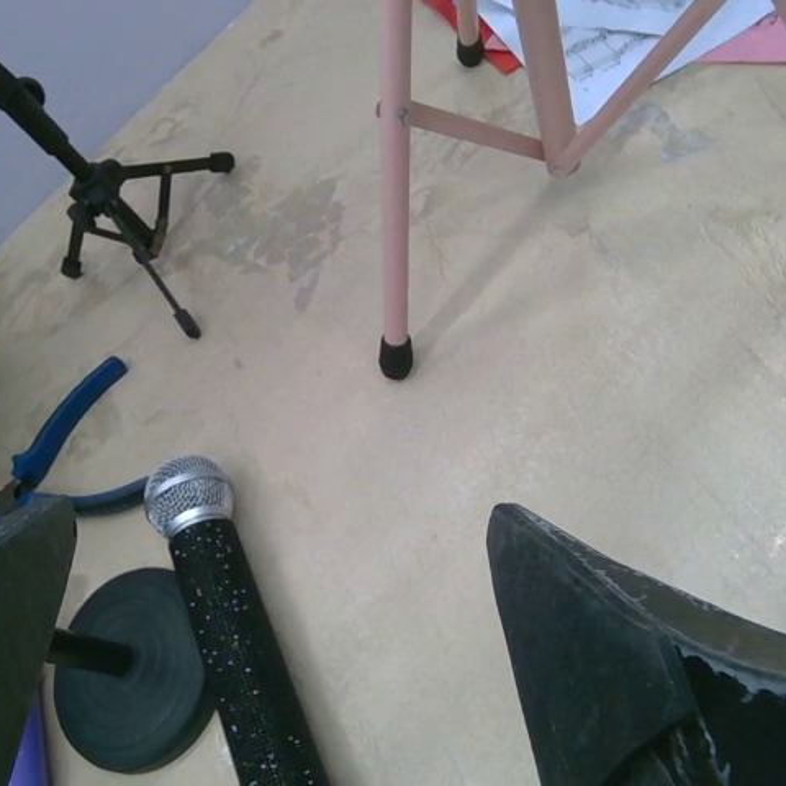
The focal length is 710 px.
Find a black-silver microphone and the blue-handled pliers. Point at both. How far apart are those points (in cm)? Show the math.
Black-silver microphone: pixel (187, 498), depth ≈ 38.9 cm
Blue-handled pliers: pixel (33, 462), depth ≈ 49.6 cm
Gap in the image plane ≈ 12.8 cm
Depth gap = 49.6 - 38.9 = 10.7 cm
Straight-line distance = √(gap in the image plane² + depth gap²) = √(12.8² + 10.7²) = 16.7 cm
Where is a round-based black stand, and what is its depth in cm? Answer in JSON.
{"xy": [135, 716], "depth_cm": 37.1}
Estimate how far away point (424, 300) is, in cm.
43.8
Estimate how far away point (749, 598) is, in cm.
29.9
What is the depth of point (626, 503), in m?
0.336
